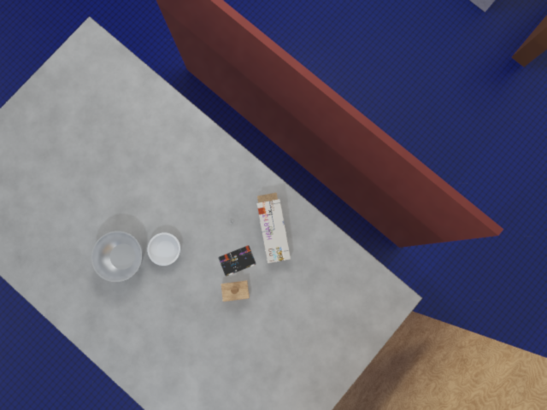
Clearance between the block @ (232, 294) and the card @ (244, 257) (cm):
1.7 centimetres
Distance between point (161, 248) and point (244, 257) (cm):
21.6 centimetres
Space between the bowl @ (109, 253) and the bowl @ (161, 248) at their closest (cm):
1.2 centimetres
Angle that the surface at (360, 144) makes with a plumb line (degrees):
0°
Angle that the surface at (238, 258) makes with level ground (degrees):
0°
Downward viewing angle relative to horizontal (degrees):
83°
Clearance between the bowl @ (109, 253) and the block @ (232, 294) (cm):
20.4 centimetres
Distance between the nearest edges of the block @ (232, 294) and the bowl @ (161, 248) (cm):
12.9 centimetres
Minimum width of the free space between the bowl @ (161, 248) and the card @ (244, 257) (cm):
9.9 centimetres
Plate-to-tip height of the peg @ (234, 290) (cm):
3.0 centimetres
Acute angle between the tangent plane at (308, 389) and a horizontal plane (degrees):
0°
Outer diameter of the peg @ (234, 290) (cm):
1.7 centimetres
